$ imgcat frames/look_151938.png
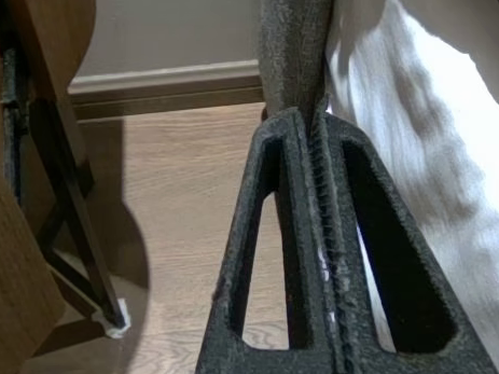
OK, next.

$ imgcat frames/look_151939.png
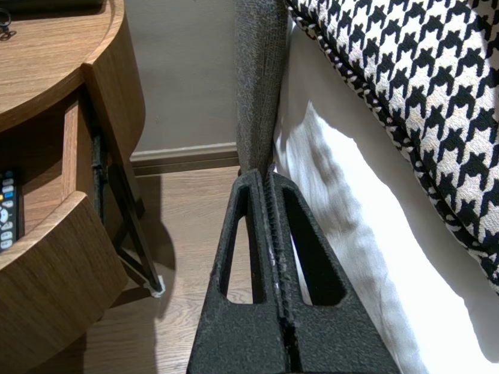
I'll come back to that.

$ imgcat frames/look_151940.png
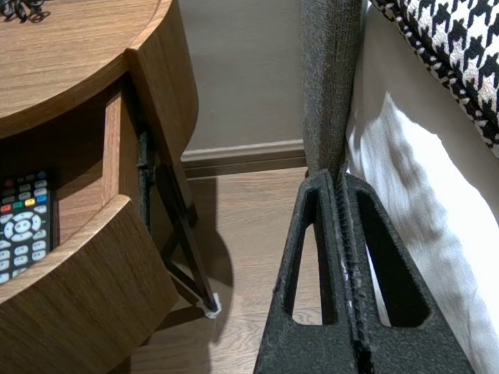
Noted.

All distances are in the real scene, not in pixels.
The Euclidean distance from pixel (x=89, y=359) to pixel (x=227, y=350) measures 20.2 inches.
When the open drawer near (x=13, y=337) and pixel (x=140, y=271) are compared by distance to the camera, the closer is the open drawer near (x=13, y=337).
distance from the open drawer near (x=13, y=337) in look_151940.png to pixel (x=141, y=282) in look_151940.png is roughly 3.6 inches
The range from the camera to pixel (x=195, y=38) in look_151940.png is 31.6 inches.
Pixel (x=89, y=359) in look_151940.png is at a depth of 12.7 inches.
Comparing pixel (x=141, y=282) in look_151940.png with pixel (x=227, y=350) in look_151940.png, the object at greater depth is pixel (x=227, y=350) in look_151940.png.
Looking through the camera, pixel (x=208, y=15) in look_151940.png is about 30.2 inches away.
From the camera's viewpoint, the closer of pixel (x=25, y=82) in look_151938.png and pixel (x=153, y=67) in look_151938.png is pixel (x=25, y=82) in look_151938.png.
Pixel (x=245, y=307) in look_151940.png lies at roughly 33.6 inches from the camera.
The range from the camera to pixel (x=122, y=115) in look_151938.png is 42.8 inches.
